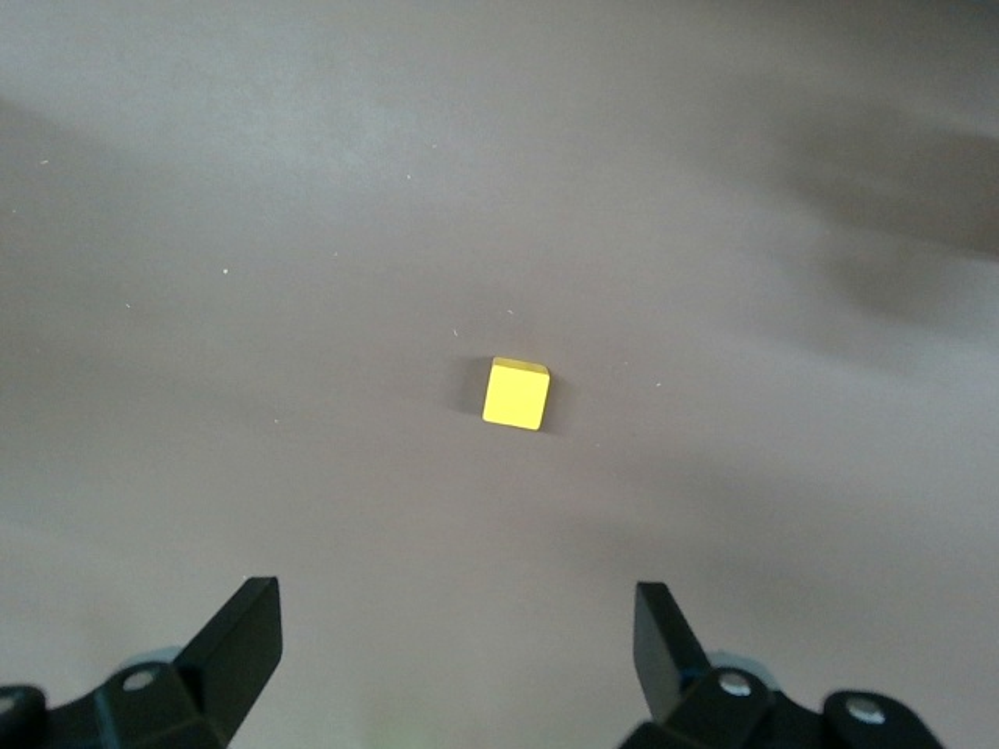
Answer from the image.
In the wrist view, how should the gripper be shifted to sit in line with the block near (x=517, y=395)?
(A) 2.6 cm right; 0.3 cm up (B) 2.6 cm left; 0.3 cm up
A

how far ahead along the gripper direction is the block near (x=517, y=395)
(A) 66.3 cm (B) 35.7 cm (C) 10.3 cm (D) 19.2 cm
B

